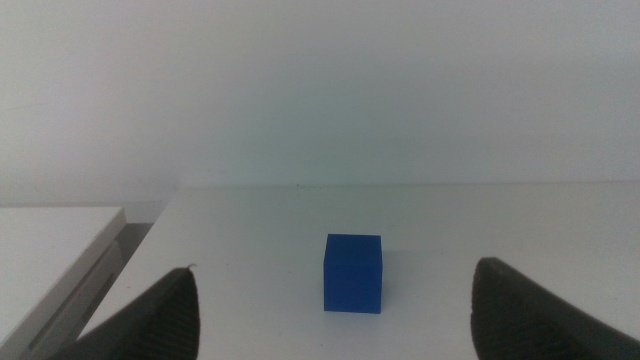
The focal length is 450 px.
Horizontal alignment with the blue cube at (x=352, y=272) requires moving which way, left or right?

Right

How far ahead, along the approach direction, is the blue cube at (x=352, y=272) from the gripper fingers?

23.0 cm

